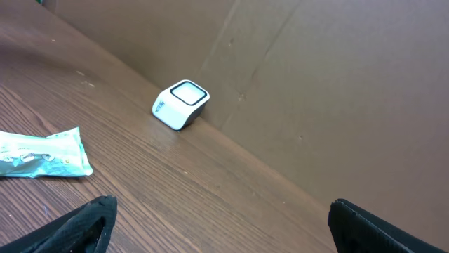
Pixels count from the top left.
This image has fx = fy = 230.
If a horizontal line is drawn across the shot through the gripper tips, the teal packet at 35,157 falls above it.
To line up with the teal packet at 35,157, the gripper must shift left.
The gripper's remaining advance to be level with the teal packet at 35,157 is 14.8 cm.
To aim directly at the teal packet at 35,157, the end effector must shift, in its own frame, down.
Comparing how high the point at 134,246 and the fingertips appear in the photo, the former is lower.
